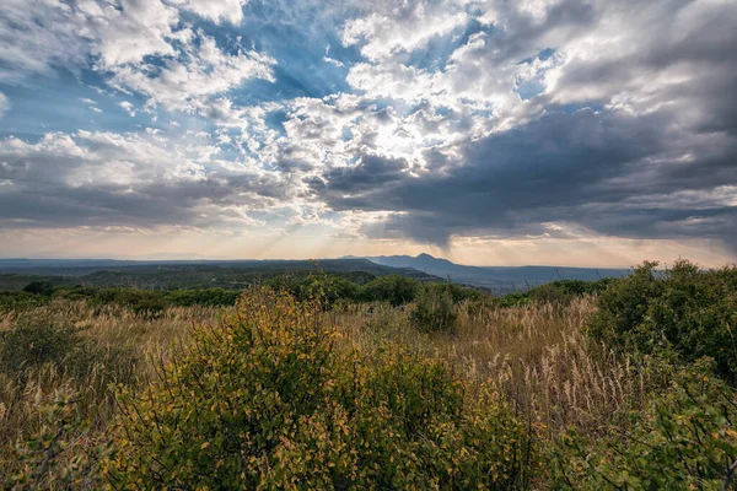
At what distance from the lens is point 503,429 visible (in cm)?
338

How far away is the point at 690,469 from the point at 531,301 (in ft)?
45.7

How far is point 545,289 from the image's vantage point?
51.4 feet

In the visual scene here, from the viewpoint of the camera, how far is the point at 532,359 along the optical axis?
7.71 meters

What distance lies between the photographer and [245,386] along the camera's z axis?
344 centimetres

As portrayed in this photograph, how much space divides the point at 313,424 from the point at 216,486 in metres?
0.90

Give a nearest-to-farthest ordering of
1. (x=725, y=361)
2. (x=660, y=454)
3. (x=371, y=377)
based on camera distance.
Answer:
(x=660, y=454)
(x=371, y=377)
(x=725, y=361)

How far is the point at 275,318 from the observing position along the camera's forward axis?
404cm

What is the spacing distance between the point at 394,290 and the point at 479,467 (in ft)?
56.6

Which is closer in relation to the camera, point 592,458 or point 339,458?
point 592,458

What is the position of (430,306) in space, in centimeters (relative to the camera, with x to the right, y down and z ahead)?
(219, 215, 1253)

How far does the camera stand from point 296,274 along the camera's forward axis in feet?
35.2

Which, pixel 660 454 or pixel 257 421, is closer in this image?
pixel 660 454

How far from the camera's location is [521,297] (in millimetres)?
17781

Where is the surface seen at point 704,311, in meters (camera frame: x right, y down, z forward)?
(5.67, 1.11, 5.98)

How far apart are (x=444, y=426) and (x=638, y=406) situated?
10.6 feet

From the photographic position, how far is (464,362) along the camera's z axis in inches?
239

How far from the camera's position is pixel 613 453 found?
2.85m

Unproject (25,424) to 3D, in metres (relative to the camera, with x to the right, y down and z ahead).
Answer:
(-5.13, 2.67, 5.30)

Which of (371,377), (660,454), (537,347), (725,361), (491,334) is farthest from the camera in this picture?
(491,334)

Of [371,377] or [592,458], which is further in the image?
[371,377]

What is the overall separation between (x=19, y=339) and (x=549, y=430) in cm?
1121

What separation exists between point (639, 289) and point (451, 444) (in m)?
6.31
